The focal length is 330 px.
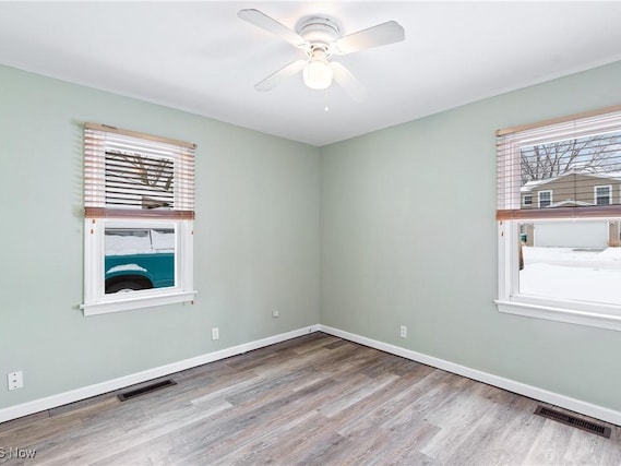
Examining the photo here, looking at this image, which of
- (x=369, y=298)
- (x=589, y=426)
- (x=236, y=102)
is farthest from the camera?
(x=369, y=298)

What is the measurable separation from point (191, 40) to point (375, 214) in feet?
8.41

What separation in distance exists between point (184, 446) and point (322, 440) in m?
0.90

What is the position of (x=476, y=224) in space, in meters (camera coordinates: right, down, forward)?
(1.56, -0.08, 3.08)

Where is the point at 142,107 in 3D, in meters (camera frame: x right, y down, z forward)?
(-1.56, -1.17, 3.17)

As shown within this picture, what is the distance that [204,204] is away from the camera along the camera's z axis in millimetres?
3580

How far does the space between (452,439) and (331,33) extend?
275 centimetres

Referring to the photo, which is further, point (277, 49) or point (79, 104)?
point (79, 104)

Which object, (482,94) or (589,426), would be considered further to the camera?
(482,94)

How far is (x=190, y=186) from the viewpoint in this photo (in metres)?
3.45

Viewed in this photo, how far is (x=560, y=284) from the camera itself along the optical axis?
268cm

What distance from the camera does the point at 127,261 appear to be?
3.17 meters

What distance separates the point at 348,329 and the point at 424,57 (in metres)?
3.18

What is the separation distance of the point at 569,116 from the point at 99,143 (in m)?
3.82

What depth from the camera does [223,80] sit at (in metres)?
2.78

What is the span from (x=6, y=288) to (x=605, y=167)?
14.9 ft

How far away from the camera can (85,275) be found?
2859 mm

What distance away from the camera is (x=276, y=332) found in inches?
166

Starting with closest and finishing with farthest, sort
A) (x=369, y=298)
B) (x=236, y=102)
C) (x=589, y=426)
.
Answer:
(x=589, y=426) < (x=236, y=102) < (x=369, y=298)

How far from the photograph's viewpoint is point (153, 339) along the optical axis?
323cm

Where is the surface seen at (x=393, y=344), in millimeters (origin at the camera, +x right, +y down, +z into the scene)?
(953, 1274, 3779)

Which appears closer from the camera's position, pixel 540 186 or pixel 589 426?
pixel 589 426

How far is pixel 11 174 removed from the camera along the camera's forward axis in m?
2.57
